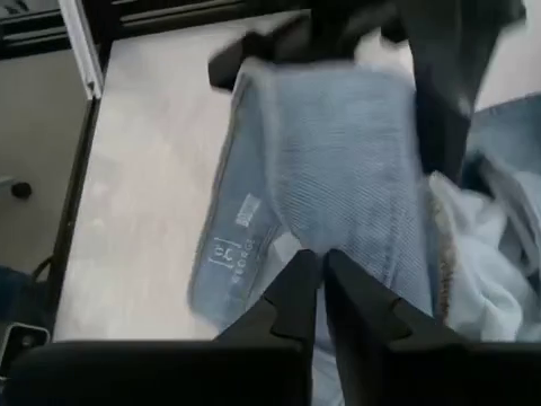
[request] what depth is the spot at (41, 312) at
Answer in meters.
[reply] Close to 0.352 m.
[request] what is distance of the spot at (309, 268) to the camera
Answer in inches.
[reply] Its depth is about 3.5 in.
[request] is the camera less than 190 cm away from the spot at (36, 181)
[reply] yes
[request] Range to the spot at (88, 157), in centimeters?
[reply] 44.2 cm or so.
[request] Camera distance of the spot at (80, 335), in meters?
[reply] I'd say 0.349 m.
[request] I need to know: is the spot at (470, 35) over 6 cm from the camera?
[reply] yes
